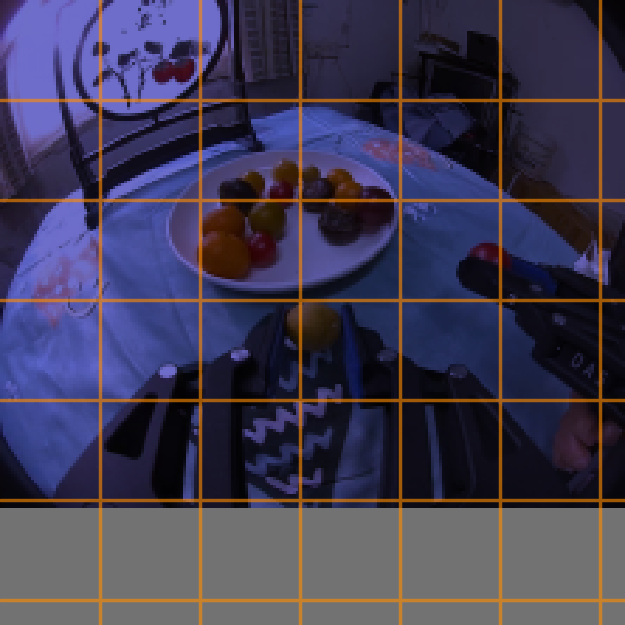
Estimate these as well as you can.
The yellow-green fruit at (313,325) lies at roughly 4.1 inches from the camera.
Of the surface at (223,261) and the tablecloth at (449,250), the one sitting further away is the tablecloth at (449,250).
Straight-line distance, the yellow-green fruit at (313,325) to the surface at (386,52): 62.0 inches.
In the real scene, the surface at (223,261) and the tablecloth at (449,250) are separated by 8.8 inches, point to point.
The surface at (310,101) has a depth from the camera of 41.5 inches.
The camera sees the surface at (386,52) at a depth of 40.6 inches.
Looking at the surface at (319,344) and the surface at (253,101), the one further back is the surface at (253,101).
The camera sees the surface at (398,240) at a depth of 9.7 inches.
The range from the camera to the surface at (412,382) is 2.5 inches.
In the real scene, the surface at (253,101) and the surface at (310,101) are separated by 11.6 inches, point to point.
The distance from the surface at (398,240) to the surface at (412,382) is 7.9 inches.
